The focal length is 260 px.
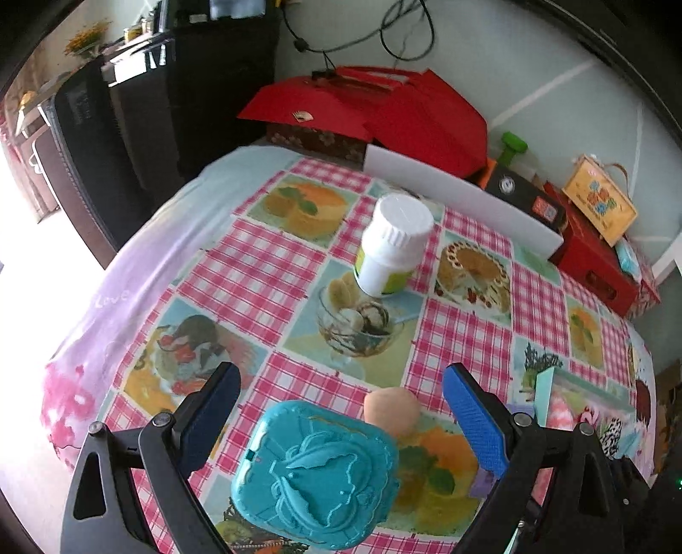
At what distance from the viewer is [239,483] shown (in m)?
0.104

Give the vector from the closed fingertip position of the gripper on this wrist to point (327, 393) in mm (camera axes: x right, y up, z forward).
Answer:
(-11, -52, 85)

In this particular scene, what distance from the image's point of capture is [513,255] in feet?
1.103

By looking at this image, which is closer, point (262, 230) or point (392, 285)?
point (392, 285)

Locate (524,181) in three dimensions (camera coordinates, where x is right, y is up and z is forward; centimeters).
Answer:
(31.1, 18.9, 33.2)

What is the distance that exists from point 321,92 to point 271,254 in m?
0.424

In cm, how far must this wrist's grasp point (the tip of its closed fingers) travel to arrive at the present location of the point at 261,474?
7.5

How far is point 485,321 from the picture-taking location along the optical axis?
273mm

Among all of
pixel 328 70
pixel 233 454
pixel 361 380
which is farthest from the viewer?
pixel 328 70

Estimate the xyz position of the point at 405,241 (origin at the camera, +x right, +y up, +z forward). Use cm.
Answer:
(5.1, 4.0, 19.6)

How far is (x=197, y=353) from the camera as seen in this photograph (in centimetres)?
21.1

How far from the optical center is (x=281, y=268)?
0.276 meters

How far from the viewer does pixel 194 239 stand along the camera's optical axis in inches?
10.94

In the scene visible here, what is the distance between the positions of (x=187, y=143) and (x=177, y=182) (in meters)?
0.147

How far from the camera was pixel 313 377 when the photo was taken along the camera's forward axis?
221mm

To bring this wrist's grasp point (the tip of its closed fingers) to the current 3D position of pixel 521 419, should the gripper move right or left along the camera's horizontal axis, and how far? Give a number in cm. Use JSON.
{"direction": "right", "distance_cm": 6.1}

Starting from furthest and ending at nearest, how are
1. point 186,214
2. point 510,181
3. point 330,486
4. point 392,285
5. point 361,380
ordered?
point 510,181, point 186,214, point 392,285, point 361,380, point 330,486

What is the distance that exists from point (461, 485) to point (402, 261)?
21.7cm

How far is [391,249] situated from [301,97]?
0.464 meters

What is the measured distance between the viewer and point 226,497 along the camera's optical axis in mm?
153

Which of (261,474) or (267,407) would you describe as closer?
(261,474)

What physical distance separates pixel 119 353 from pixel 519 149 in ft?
2.712

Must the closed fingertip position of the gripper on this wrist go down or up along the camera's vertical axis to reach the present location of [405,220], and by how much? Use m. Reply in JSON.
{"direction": "up", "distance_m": 0.092}

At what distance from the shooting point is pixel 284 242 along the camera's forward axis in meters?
0.294

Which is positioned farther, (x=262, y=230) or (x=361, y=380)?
(x=262, y=230)

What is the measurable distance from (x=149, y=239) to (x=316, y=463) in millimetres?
324

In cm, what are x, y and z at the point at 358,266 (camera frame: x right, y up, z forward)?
(1.8, 2.7, 25.8)
